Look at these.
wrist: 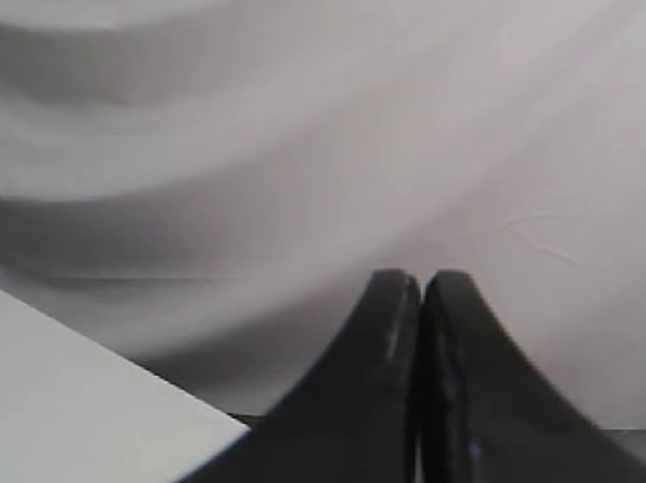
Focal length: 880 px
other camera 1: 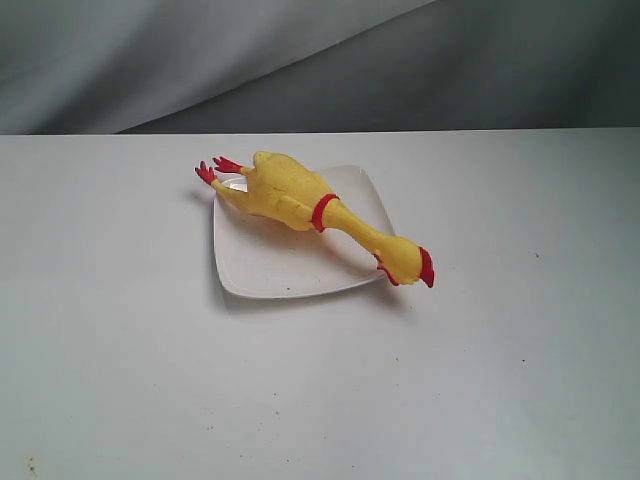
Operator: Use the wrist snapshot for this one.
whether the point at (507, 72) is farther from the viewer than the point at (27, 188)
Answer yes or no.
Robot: No
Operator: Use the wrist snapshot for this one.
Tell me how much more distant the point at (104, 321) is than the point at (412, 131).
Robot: ~176 mm
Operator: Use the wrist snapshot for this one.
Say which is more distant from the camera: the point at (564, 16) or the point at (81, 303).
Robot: The point at (81, 303)
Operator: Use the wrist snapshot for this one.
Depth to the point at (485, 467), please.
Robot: ~71 mm
